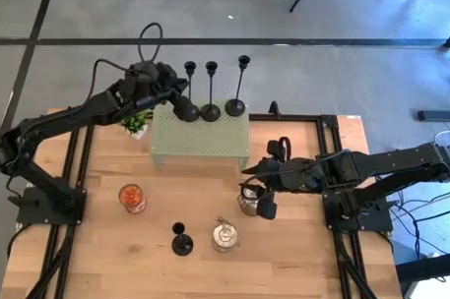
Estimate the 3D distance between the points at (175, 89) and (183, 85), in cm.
4.3
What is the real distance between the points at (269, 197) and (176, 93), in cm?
35.7
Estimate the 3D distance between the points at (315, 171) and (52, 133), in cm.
56.7
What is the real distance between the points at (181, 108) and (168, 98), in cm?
5.4
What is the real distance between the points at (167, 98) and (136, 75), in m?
0.146
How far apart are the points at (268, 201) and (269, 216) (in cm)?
3.8
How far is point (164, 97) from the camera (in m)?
0.826
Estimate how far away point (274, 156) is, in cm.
77.4
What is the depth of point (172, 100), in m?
0.837
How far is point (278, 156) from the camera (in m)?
0.758
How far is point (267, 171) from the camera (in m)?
0.681
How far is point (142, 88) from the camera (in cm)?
72.7
